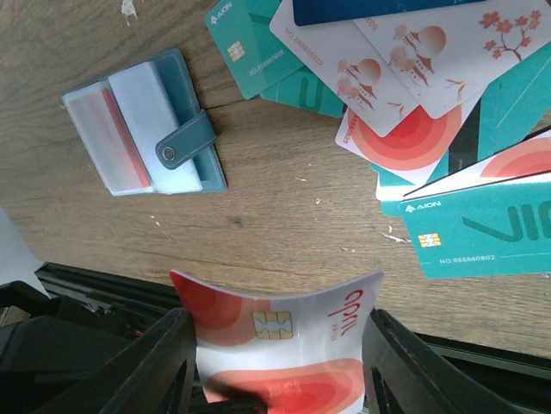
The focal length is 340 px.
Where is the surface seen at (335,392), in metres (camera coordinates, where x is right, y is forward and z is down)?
(0.020, 0.107, 0.059)

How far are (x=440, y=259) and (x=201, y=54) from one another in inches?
7.60

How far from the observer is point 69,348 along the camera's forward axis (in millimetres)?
106

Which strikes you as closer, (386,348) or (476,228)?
(386,348)

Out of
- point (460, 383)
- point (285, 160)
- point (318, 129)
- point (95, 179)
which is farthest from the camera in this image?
point (95, 179)

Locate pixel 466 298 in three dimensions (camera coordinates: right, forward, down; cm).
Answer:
(11.5, 20.0, 5.5)

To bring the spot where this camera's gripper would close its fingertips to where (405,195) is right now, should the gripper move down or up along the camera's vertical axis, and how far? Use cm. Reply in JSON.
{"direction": "up", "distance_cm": 4.1}

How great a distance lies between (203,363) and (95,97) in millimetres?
251

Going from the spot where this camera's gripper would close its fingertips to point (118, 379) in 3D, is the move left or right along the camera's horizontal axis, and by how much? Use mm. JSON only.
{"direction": "left", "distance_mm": 28}

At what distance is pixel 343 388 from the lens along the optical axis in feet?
0.350

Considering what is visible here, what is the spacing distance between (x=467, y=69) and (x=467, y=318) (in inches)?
5.80

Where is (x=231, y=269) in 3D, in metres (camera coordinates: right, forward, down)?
(-0.039, 0.310, 0.058)

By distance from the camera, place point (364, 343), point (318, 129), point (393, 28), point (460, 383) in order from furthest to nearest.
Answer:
point (318, 129) → point (393, 28) → point (364, 343) → point (460, 383)

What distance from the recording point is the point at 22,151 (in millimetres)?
423

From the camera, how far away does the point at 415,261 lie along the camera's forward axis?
206 mm

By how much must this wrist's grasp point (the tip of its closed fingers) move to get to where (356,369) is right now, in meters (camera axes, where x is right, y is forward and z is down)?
(0.024, 0.008, 0.016)

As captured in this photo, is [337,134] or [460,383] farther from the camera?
[337,134]

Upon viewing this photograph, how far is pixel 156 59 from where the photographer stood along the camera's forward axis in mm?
226

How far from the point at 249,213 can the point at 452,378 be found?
0.693ft

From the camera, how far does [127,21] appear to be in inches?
9.20

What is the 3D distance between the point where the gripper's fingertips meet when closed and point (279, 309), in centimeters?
1.4

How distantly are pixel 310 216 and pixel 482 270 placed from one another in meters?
0.106

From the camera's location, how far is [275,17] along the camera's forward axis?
175mm

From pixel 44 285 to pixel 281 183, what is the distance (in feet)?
2.174

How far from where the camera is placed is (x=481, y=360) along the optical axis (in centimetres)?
21.5

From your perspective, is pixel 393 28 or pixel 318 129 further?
pixel 318 129

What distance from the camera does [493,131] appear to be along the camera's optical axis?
5.91 inches
